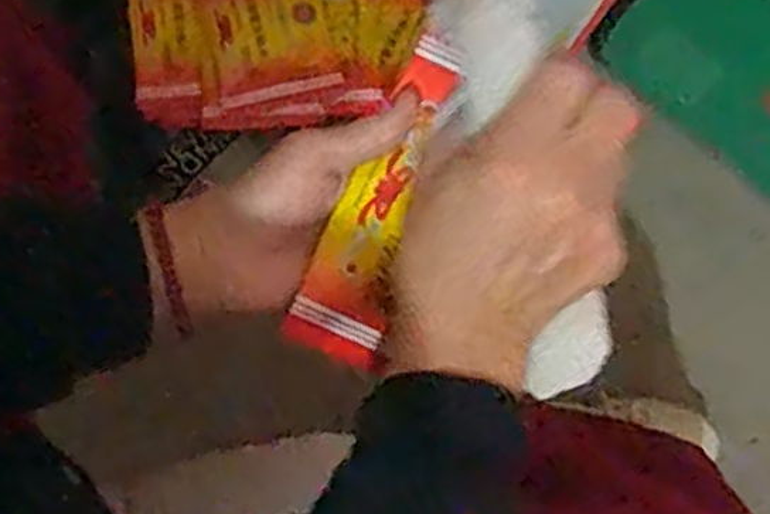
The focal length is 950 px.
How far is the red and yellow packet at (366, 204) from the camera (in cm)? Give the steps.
Edge pixels: (452, 52), (322, 353)
Actual size ≈ 14.0 cm
Size in the image = √((452 - 322)² + (353 - 52)²) = 328 px
Distance = focal length × actual size / size in the image = 950 × 14.0 / 328 = 40.5 cm
